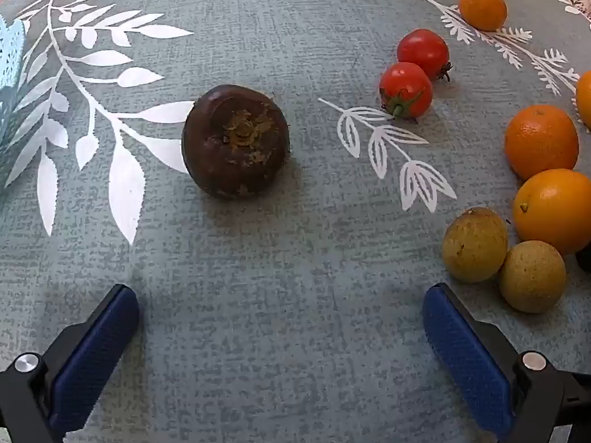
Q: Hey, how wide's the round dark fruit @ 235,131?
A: Around 3.9 cm across.
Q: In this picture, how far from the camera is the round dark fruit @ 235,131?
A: That's 12.3 cm.
